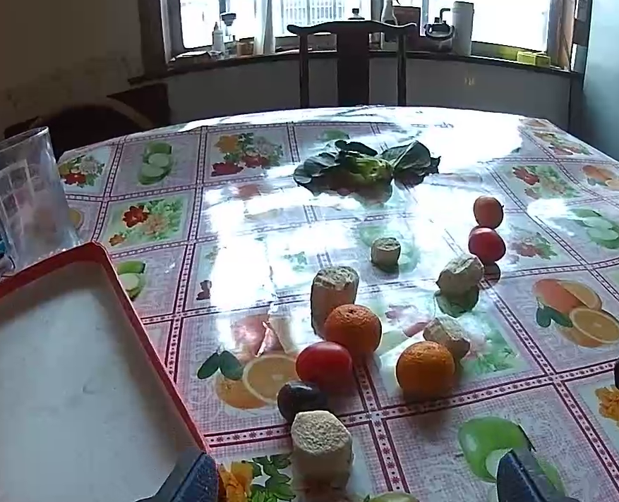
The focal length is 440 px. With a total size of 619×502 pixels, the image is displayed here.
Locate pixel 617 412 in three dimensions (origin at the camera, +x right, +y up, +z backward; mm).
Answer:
(195, -94, -210)

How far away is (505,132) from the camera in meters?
0.642

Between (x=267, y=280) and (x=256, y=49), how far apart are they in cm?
155.5

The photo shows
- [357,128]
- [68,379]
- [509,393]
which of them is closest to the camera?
[509,393]

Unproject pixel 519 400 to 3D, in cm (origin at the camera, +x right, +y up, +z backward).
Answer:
(12.7, -8.7, -23.0)

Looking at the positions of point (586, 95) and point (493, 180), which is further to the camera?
point (586, 95)

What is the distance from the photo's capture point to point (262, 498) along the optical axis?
0.624 feet

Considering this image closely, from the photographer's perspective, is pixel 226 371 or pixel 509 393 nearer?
pixel 509 393

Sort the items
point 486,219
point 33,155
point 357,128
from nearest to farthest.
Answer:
point 33,155, point 486,219, point 357,128

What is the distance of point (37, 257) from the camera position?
38.3 cm

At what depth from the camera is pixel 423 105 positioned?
5.510ft

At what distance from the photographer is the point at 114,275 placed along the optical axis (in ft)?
1.103

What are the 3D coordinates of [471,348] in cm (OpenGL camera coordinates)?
(10.9, -6.4, -27.3)

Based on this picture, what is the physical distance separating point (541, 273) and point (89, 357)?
38.2cm

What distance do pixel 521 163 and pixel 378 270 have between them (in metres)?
0.339

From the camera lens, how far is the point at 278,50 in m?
1.675

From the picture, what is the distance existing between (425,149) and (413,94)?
1.251 meters

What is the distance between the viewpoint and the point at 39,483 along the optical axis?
0.638 feet

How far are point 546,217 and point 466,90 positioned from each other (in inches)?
56.23

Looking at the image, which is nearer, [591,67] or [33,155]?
[33,155]

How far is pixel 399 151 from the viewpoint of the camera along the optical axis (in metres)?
0.563

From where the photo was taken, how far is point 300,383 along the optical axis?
22.7 cm

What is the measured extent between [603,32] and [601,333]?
1.788 metres
